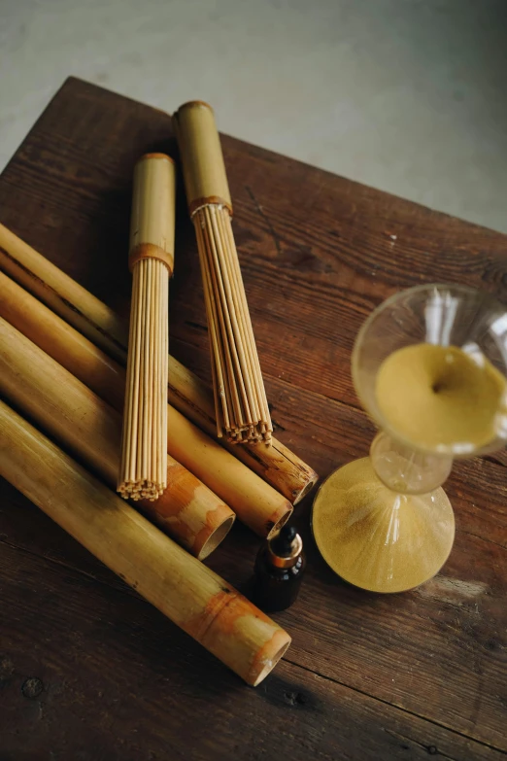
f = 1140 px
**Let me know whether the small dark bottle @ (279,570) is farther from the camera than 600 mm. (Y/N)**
Y

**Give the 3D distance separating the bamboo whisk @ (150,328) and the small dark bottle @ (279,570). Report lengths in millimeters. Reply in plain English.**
Measured in 3D, the distance from the bamboo whisk @ (150,328) to the small dark bottle @ (279,570) is 189 mm.

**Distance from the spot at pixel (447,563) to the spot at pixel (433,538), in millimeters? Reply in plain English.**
The distance separating the spot at pixel (433,538) and the spot at pixel (447,563) is roughly 19 mm.

